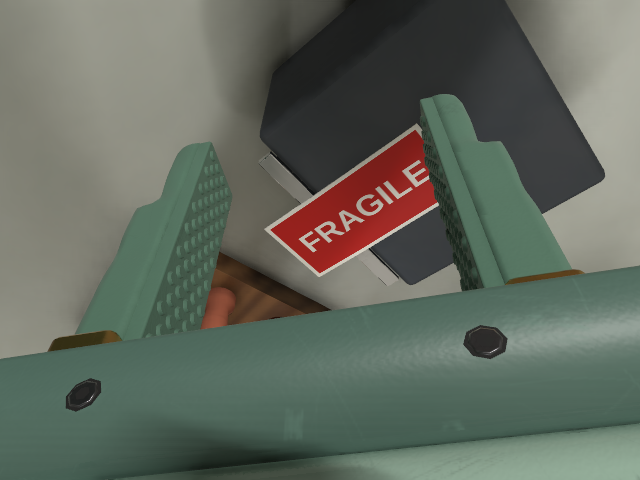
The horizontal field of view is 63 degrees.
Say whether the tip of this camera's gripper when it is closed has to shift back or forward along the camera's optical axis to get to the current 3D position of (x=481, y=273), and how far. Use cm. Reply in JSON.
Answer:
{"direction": "back", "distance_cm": 6.5}

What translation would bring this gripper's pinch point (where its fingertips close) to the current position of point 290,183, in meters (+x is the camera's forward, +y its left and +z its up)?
(0.089, 0.014, 0.000)

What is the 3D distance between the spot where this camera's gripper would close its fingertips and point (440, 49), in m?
0.083

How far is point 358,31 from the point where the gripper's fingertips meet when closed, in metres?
0.095

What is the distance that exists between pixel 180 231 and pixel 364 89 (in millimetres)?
122

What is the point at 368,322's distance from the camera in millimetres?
65

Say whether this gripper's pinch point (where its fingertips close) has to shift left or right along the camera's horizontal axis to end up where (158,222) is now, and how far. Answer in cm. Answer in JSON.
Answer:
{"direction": "left", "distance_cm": 3.7}

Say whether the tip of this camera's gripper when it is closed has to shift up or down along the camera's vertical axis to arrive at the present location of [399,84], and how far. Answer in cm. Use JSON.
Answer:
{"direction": "up", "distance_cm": 3.7}

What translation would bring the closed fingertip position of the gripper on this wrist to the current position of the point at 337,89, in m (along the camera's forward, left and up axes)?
(0.060, -0.007, 0.035)

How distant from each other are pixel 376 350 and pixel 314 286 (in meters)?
0.324

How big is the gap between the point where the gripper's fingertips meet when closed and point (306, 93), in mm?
74

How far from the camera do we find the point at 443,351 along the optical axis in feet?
0.195

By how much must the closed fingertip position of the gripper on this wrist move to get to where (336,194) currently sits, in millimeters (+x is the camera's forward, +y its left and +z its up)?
(91, -8, -5)

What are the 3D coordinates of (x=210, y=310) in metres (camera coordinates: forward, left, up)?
(0.349, 0.074, -0.048)

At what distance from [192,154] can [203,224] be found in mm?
24

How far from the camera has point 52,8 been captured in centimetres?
26.4

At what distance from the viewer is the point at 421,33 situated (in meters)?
0.196

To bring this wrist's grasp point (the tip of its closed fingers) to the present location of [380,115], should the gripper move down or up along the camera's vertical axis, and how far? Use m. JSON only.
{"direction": "up", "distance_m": 0.026}

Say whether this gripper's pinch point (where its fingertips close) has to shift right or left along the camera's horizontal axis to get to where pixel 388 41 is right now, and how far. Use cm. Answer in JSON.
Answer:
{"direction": "right", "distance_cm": 2.6}

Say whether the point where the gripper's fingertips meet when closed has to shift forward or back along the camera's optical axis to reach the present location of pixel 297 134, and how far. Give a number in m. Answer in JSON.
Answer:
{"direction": "forward", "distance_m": 0.073}
